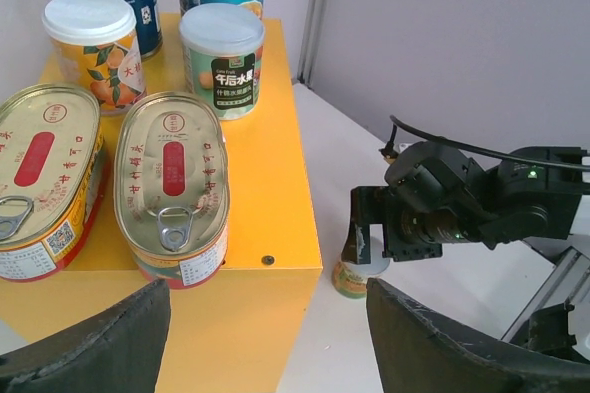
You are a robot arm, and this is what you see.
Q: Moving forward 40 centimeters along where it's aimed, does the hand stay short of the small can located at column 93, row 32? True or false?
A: False
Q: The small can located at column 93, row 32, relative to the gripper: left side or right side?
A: Looks like left.
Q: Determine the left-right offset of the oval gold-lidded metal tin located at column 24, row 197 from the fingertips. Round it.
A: Estimate: 14 centimeters left.
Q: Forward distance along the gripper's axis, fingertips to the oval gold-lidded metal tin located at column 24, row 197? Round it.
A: The oval gold-lidded metal tin located at column 24, row 197 is 9 centimeters ahead.
